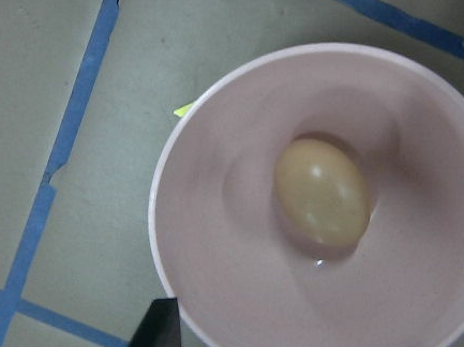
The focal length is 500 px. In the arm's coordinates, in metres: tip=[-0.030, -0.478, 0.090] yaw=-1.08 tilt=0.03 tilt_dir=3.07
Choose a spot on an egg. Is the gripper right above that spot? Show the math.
Egg: pixel (323, 193)
Where the gripper would land: (319, 230)
Gap right in the picture ≈ 0.002 m
Gap up in the picture ≈ 0.018 m
Picture right, in the arm's axes = (cos(yaw), sin(yaw)) = (cos(-1.08), sin(-1.08)) = (0.471, -0.882)
Picture up, in the arm's axes = (-sin(yaw), cos(yaw)) = (0.882, 0.471)
Move = gap right * picture right + gap up * picture up = 0.002 * (0.471, -0.882) + 0.018 * (0.882, 0.471) = (0.017, 0.007) m
Target = tip + move = (-0.030, -0.478) + (0.017, 0.007) = (-0.013, -0.471) m
Length of the move = sqrt(0.017^2 + 0.007^2) = 0.018 m
Lined up (within 0.02 m)? 0.018 < 0.02, so yes
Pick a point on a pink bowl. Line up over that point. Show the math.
Pink bowl: pixel (361, 317)
Where the gripper would land: (319, 230)
Gap right in the picture ≈ 0.021 m
Gap up in the picture ≈ -0.045 m
Picture right, in the arm's axes = (cos(yaw), sin(yaw)) = (cos(-1.08), sin(-1.08)) = (0.471, -0.882)
Picture up, in the arm's axes = (-sin(yaw), cos(yaw)) = (0.882, 0.471)
Move = gap right * picture right + gap up * picture up = 0.021 * (0.471, -0.882) + (-0.045) * (0.882, 0.471) = (-0.030, -0.040) m
Target = tip + move = (-0.030, -0.478) + (-0.030, -0.040) = (-0.060, -0.518) m
Length of the move = sqrt((-0.030)^2 + (-0.040)^2) = 0.050 m
Lined up before the move (within 0.02 m)? 0.050 >= 0.02, so no
